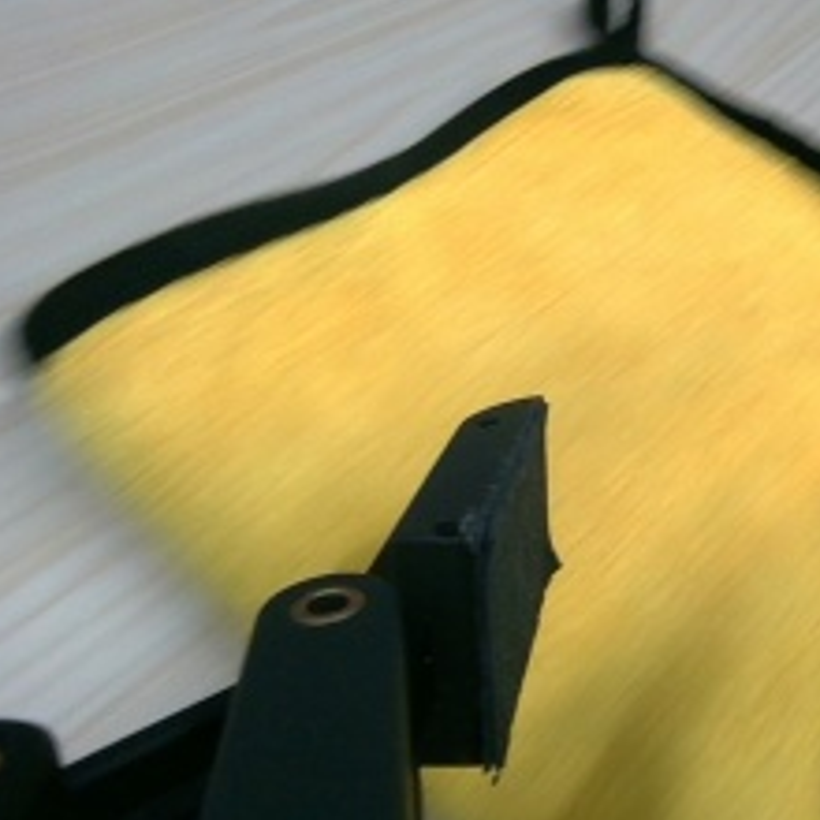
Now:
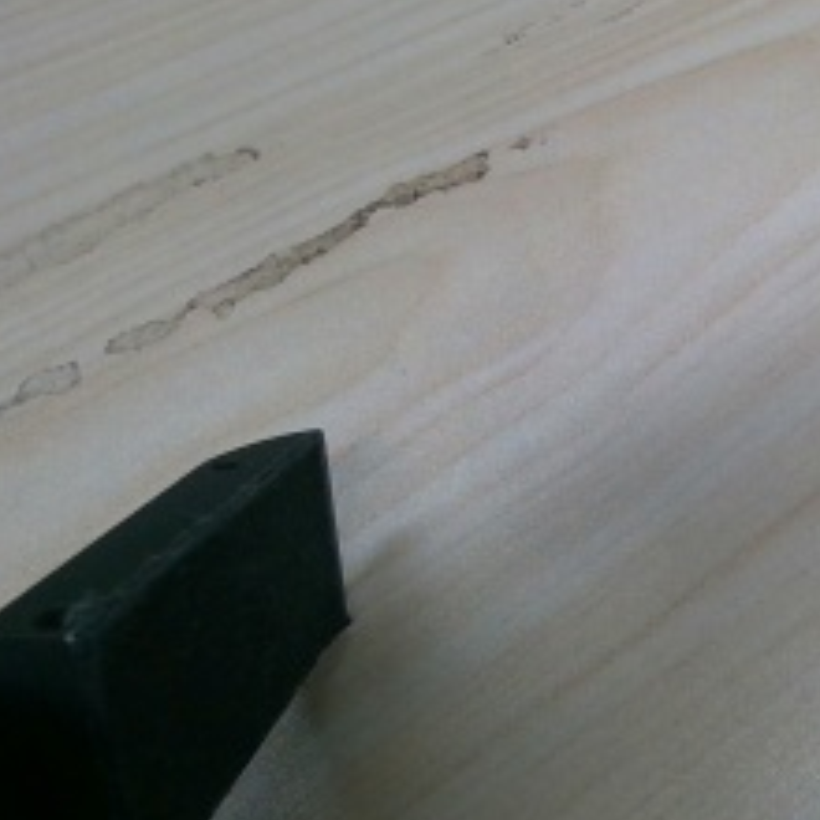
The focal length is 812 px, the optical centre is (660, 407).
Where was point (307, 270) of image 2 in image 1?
out of view
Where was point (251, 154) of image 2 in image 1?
out of view
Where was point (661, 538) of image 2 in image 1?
out of view
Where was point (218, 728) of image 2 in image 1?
on the gripper
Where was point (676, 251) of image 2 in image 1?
out of view
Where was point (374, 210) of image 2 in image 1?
out of view
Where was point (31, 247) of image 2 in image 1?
out of view
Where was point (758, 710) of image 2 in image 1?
out of view
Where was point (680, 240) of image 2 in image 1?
out of view
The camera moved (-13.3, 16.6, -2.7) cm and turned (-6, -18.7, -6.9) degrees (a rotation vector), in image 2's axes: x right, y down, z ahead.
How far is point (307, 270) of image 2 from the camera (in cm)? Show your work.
Same point in image 1: out of view, so can't triangulate
Estimated depth: about 11.9 cm
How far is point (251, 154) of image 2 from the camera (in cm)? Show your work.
Same point in image 1: out of view, so can't triangulate
Estimated depth: about 12.9 cm
